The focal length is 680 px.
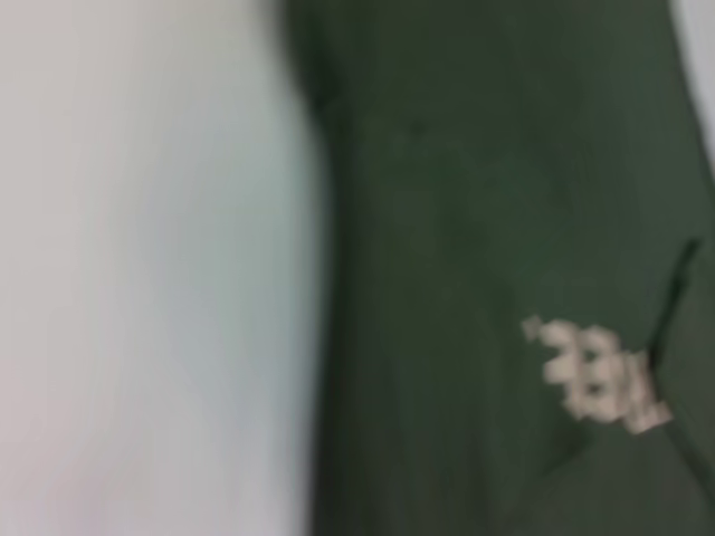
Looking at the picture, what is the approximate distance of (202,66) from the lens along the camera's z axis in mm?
262

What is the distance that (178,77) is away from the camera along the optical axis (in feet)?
0.84

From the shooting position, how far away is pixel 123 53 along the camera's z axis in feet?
0.80

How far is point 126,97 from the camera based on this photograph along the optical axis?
24.1cm

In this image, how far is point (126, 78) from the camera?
9.55 inches
